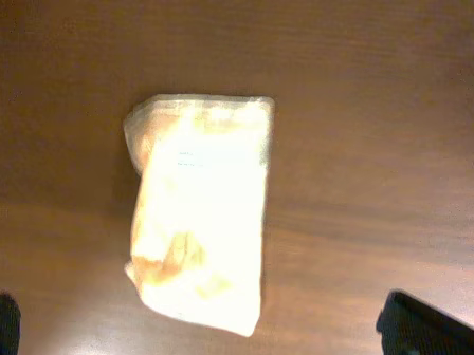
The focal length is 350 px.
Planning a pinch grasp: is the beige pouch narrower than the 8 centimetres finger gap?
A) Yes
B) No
B
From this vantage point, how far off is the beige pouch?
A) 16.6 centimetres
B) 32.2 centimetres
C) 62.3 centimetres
B
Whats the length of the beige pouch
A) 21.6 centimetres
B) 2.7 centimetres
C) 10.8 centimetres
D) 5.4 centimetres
A
